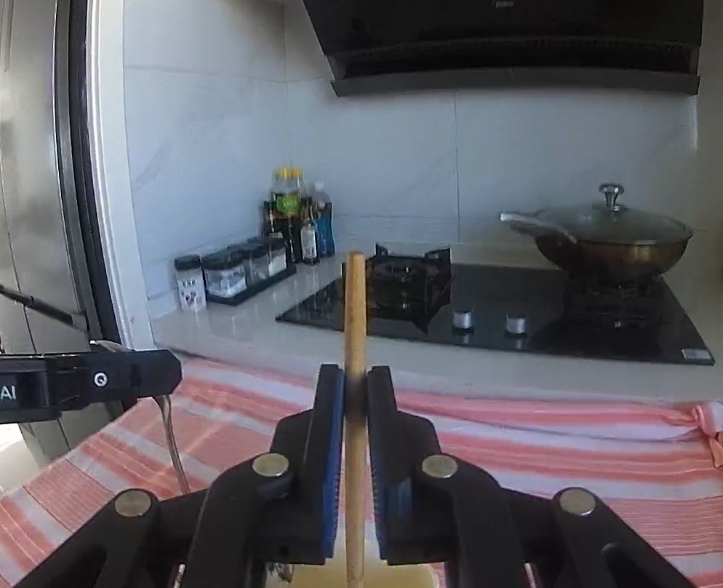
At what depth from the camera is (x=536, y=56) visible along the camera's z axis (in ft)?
2.646

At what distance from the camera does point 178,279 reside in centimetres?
83.6

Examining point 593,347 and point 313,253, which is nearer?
point 593,347

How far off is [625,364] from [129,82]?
97.1cm

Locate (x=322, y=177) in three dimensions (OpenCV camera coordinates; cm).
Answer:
(-10.9, -32.6, 122.7)

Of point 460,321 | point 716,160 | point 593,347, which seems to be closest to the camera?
point 593,347

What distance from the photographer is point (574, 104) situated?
90.0cm

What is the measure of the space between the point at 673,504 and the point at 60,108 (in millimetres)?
1146

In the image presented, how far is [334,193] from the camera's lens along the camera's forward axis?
1.225 metres

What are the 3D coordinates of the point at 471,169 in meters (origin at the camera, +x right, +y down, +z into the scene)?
(0.276, -0.305, 1.058)

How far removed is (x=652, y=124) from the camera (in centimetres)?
83.2

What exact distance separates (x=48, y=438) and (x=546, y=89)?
1944 mm

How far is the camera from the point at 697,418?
42.7 cm

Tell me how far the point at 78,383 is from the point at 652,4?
1.015 m

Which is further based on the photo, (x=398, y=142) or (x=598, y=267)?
(x=398, y=142)

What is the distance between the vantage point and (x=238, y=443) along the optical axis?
1.805ft

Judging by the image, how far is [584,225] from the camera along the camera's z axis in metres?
0.657

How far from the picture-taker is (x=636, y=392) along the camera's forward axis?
49.4cm

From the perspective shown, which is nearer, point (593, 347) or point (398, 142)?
point (593, 347)

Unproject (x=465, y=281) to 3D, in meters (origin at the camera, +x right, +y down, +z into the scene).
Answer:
(0.225, -0.024, 0.953)

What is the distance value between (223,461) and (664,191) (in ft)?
3.474

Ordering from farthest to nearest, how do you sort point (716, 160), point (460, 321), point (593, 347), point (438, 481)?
1. point (716, 160)
2. point (460, 321)
3. point (593, 347)
4. point (438, 481)

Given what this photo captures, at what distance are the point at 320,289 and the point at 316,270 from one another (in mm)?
152
